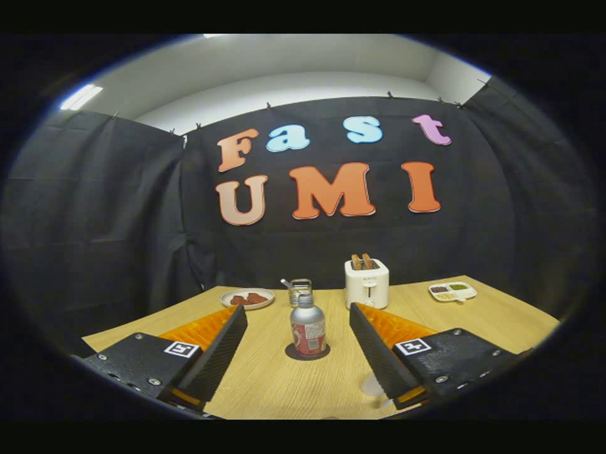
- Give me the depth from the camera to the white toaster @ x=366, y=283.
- I'd say 52.8 cm.
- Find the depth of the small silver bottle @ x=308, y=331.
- Estimated at 32.6 cm.
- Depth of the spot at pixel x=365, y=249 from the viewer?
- Close to 82.7 cm.
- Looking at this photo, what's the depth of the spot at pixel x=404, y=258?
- Close to 78.3 cm.
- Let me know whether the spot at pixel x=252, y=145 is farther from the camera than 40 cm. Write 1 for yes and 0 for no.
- 1
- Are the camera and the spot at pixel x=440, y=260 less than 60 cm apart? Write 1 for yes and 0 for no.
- 0
